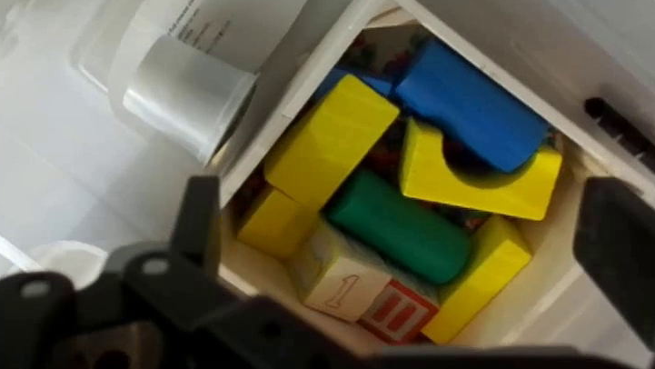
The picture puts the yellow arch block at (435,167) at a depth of 28.9 cm.
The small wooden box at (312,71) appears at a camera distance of 25.0 cm.
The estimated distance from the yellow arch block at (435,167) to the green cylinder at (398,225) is 3.2 cm.
